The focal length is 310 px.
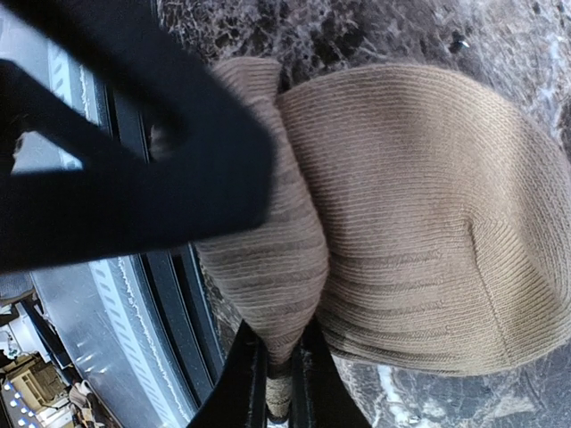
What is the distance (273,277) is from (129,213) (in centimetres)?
3.6

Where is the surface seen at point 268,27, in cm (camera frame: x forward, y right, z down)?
(7.6, -0.2, -5.3)

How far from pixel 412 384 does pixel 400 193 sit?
69 millimetres

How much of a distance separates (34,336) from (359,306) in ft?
2.960

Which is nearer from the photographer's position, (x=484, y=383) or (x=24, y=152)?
(x=484, y=383)

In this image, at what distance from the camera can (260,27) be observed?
77 millimetres

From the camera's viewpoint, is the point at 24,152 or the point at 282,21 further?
the point at 24,152

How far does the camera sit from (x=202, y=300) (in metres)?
0.132

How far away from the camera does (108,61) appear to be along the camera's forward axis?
31 mm

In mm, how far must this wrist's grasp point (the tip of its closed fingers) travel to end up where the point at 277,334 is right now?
17

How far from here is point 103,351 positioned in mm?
262

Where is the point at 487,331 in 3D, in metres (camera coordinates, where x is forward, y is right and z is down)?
(0.062, 0.054, 0.030)

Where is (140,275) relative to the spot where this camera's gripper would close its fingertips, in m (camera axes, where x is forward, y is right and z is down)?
(0.076, -0.077, 0.004)

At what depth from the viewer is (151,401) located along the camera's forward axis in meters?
0.233

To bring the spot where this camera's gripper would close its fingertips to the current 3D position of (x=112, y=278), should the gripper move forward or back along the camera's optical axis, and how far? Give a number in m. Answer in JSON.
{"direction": "forward", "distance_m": 0.094}

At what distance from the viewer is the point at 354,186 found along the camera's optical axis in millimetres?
68

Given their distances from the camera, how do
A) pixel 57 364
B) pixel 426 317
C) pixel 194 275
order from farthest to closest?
pixel 57 364
pixel 194 275
pixel 426 317

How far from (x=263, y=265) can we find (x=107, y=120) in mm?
122

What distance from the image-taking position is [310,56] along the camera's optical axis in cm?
7.3

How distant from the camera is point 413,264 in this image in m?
0.067

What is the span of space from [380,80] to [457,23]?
0.95 inches

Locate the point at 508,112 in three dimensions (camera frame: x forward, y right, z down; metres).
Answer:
(0.049, 0.049, -0.022)

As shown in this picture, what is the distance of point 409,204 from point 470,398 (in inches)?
2.86

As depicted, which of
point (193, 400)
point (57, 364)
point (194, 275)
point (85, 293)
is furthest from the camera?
point (57, 364)

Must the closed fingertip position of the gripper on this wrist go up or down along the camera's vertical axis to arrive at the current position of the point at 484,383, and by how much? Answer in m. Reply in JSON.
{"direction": "down", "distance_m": 0.024}

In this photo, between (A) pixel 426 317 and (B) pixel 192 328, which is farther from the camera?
(B) pixel 192 328

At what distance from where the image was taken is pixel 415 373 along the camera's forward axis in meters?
0.084
